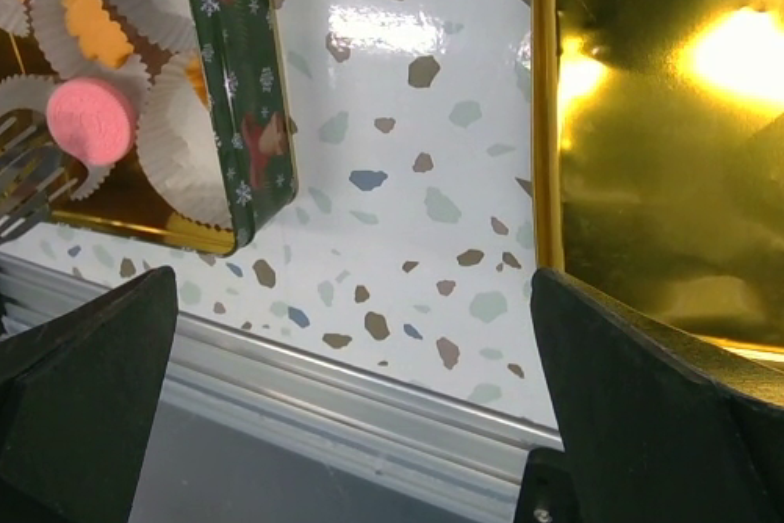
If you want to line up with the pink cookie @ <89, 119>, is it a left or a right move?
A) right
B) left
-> B) left
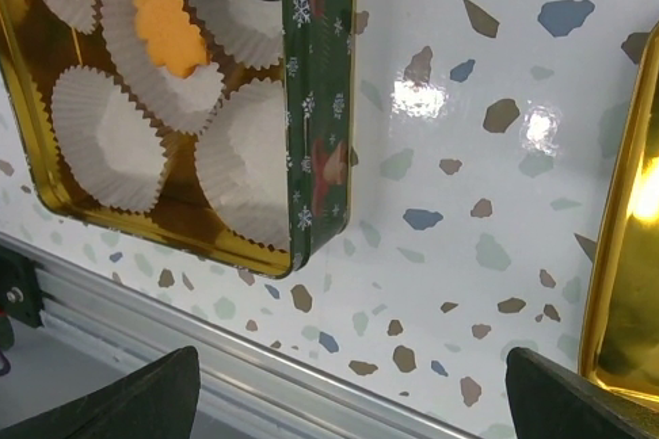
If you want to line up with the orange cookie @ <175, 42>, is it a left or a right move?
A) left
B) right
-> A) left
